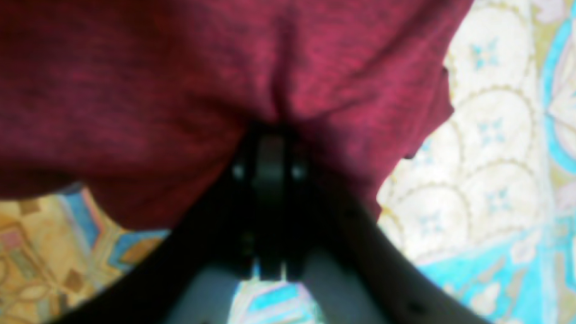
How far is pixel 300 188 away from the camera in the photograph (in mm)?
92

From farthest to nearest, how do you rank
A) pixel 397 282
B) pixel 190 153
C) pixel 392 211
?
pixel 392 211 → pixel 190 153 → pixel 397 282

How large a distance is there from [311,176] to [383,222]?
5.2cm

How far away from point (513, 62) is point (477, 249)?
72 mm

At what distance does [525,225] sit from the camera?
14.0 centimetres

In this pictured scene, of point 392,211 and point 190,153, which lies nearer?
point 190,153

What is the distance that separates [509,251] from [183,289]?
13.6cm

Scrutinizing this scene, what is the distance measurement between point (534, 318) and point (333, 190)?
12.8cm

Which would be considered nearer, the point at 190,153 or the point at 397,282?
the point at 397,282

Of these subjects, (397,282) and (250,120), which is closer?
(397,282)

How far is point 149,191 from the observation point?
0.109 m

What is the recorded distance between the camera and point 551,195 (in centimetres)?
13.8

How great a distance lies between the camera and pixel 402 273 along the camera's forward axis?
6.5 cm

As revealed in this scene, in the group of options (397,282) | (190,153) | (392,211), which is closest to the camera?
(397,282)

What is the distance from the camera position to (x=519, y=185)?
0.136 m

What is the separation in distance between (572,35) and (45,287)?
0.210 meters

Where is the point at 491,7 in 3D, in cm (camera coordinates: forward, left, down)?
(12.1, -6.8, -5.2)

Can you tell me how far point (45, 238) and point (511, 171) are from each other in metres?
0.173

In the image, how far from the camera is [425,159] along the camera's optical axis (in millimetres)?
130

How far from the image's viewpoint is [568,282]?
0.486 ft

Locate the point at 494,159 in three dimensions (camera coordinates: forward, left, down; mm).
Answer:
(132, -77, -1)

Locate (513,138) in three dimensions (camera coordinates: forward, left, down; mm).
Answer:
(132, -84, -8)

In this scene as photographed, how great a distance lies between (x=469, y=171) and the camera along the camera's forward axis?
0.132 metres
